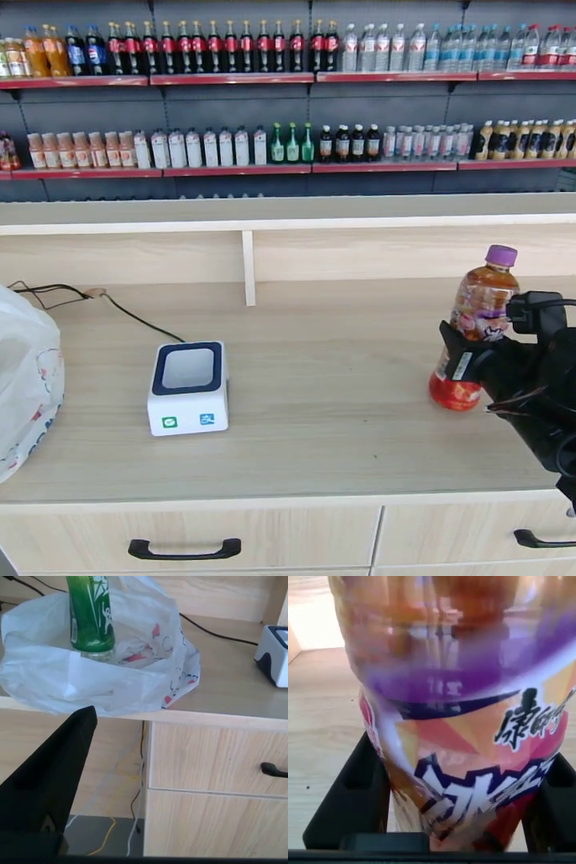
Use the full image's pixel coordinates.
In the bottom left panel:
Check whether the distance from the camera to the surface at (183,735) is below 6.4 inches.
no
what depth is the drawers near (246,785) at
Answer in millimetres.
Roughly 348 millimetres.
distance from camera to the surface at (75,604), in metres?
0.381 metres or so.
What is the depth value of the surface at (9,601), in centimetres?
The depth is 67.6 centimetres.
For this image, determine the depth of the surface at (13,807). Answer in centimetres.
7.6 centimetres.
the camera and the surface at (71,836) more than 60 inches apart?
no
